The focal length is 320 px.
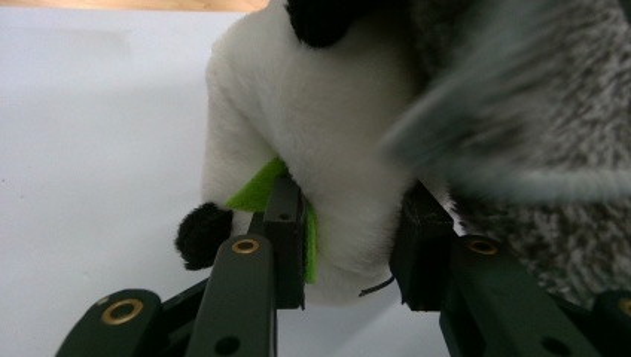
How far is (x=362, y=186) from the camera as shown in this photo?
85mm

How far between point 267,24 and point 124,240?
155mm

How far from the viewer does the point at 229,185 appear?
11.7cm

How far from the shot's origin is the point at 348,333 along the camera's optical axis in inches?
7.51

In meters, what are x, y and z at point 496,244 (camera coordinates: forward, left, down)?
(0.073, -0.041, 0.015)

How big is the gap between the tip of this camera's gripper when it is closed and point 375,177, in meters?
0.031

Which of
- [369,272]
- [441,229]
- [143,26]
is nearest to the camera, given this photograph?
[441,229]

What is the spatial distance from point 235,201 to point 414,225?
0.063m

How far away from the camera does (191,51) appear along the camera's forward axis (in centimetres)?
30.2

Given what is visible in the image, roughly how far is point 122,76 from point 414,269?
269 mm

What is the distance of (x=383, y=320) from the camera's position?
0.203m

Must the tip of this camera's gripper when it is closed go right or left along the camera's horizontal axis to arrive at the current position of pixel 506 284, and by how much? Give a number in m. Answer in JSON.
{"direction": "right", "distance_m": 0.026}

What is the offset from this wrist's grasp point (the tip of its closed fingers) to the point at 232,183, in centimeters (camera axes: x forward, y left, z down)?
(0.3, 3.9, -0.6)

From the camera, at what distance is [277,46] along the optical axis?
7.9cm

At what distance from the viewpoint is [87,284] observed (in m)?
0.161

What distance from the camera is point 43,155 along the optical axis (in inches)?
7.60

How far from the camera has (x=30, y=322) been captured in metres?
0.145

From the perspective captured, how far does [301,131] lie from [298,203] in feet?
0.061

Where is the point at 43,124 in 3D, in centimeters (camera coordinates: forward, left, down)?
(20.5, 17.4, -3.5)

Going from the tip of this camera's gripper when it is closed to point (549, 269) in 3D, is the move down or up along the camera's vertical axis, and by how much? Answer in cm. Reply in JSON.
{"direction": "down", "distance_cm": 2.3}

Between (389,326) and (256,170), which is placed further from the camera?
(389,326)

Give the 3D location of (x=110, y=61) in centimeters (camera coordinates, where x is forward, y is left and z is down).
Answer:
(25.9, 16.6, -9.5)

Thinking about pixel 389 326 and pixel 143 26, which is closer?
pixel 389 326

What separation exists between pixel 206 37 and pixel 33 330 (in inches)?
10.91

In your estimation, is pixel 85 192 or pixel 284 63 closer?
pixel 284 63

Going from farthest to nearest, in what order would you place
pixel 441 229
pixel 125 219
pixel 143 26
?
pixel 143 26 → pixel 125 219 → pixel 441 229

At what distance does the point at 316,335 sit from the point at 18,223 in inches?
6.66
